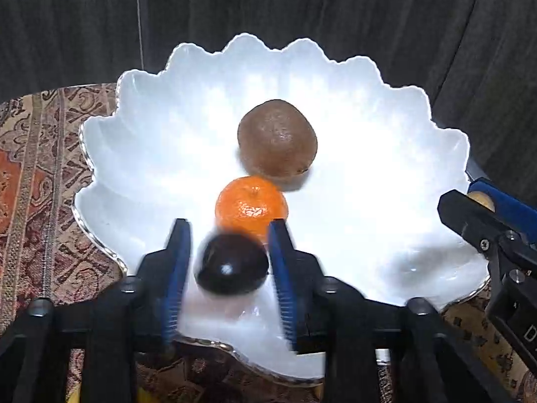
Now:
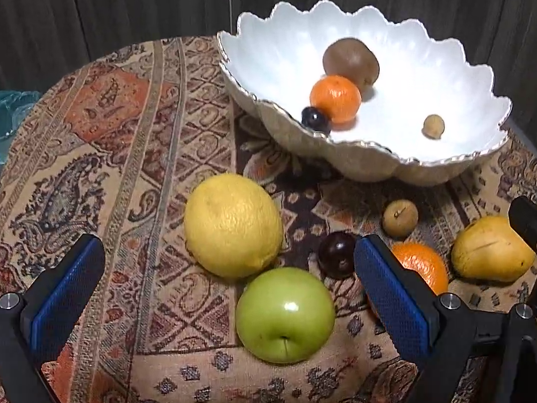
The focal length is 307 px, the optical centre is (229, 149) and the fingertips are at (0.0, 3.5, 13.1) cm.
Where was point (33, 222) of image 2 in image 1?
out of view
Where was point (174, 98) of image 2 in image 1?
[47, 199]
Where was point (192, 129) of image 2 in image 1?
[67, 257]
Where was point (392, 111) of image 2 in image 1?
[334, 203]
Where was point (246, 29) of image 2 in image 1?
[128, 96]
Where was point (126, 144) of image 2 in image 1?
out of view
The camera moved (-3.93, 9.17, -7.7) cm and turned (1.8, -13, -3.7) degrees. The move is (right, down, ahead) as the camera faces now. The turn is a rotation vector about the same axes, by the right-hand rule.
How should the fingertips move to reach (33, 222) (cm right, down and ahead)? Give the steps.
Same point in image 1: out of view, so can't triangulate
Depth ~ 19.5 cm
Right of the camera ~ -15.0 cm
Down from the camera ~ 5.6 cm
From the fingertips = (right, down, depth) - fingertips = (-15.0, 5.6, 19.5) - (0.0, 3.5, 13.1) = (-15.0, 2.1, 6.4) cm
Is that point where the fingertips would close? no
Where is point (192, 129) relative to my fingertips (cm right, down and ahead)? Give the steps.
Same point in image 1: (67, 257)
Lens distortion: too large to triangulate
Depth ~ 27.3 cm
Right of the camera = (x - centre x) * depth / focal length = (192 - 229) * 27.3 / 307 = -3.3 cm
Down from the camera = (y - centre y) * depth / focal length = (129 - 149) * 27.3 / 307 = -1.8 cm
From the fingertips = (right, down, depth) - fingertips = (-3.3, -1.8, 27.3) - (0.0, 3.5, 13.1) = (-3.3, -5.3, 14.2) cm
Is that point where the fingertips would close? no
